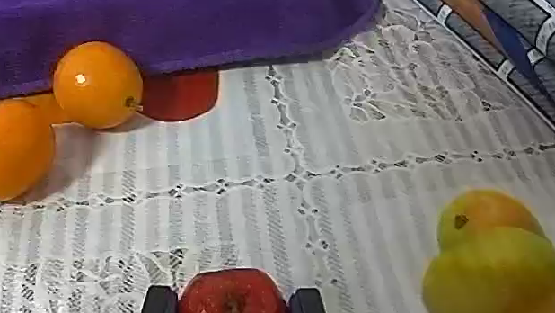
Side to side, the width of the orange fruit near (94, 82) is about 0.033 meters.
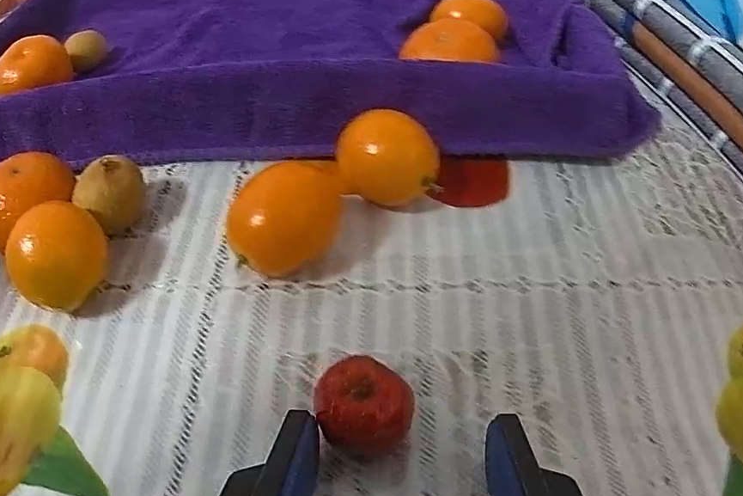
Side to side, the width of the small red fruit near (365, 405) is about 0.023 meters.
